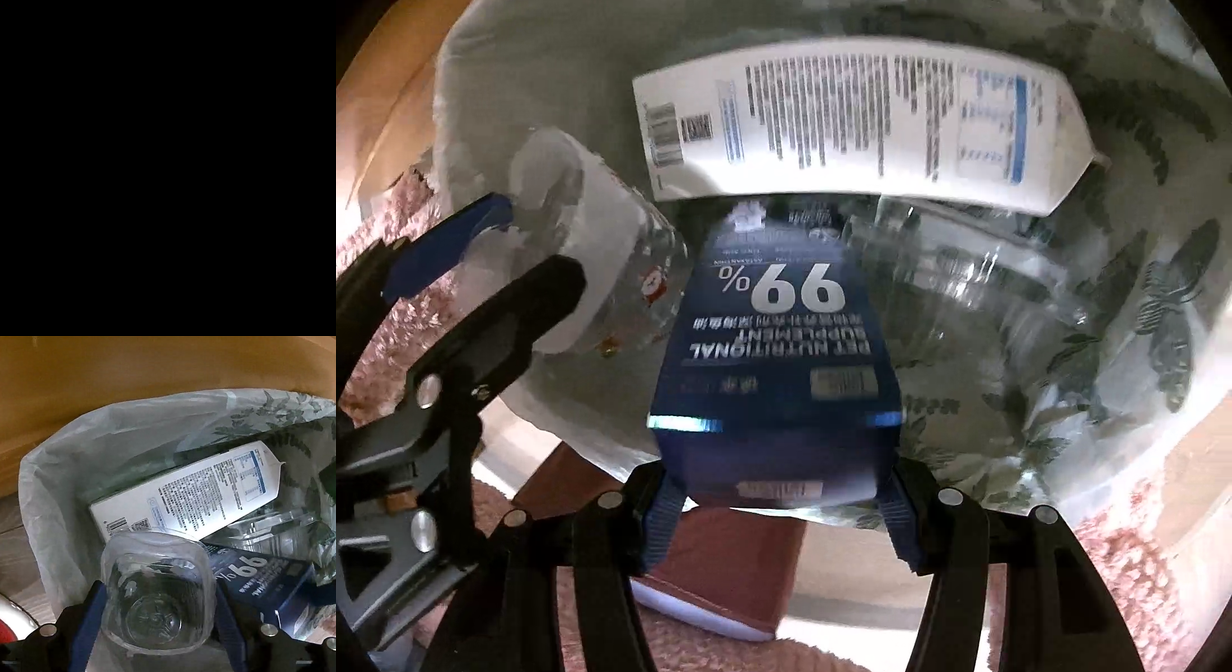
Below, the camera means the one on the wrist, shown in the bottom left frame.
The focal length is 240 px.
[request] How wide must the gripper open to fit around the white printed carton located at (191, 491)? Reply in plain English.
[reply] That'd be about 0.072 metres.
